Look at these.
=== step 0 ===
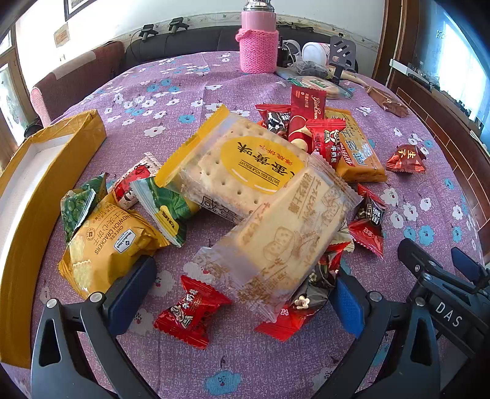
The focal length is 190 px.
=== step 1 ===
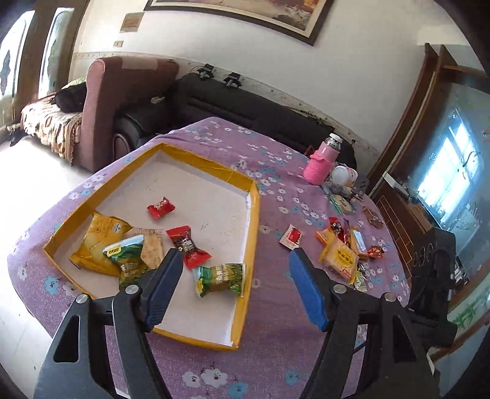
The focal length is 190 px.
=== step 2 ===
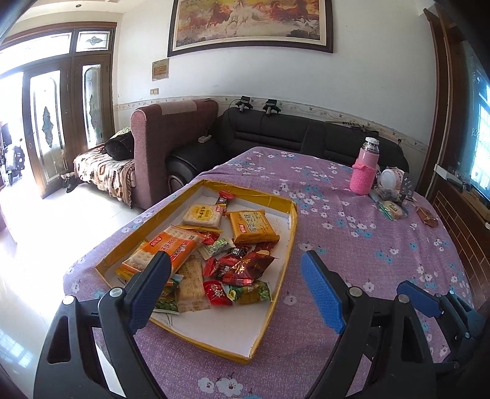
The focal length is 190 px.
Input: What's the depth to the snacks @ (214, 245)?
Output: Its depth is about 29.0 cm.
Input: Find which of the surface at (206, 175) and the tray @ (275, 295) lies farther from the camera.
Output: The more distant is the surface at (206, 175).
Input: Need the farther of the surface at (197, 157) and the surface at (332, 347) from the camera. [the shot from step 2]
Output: The surface at (197, 157) sits farther back.
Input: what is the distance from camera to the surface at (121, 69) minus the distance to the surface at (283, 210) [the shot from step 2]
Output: 173.7 cm farther.
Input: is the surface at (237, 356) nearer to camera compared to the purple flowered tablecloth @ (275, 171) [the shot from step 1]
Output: Yes
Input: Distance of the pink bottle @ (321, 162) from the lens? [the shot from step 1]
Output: I'd say 56.0 cm.
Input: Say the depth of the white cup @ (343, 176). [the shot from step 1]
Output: I'd estimate 68.7 cm.
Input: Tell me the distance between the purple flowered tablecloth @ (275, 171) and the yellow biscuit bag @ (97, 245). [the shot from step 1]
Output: Somewhere around 47.6 cm.
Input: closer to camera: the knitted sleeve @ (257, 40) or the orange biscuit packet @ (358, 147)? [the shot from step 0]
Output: The orange biscuit packet is the nearer one.
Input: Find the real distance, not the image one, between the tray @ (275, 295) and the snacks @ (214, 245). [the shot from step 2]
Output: Estimated: 12.7 cm.
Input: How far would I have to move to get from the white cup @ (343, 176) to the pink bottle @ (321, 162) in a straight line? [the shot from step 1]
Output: It comes to 20.8 cm.
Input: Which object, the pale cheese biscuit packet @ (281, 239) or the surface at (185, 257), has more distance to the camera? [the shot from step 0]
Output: The surface at (185, 257), by depth.
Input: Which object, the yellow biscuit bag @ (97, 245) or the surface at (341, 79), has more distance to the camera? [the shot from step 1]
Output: The surface at (341, 79) is further away.
